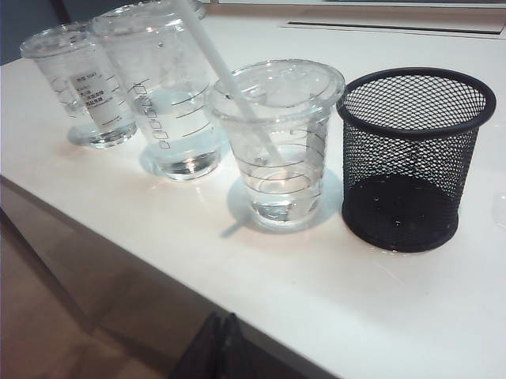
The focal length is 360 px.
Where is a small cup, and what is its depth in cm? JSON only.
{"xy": [290, 94], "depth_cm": 23.7}
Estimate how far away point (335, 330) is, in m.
0.215
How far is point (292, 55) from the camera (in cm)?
58.7
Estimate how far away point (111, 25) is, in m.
0.284
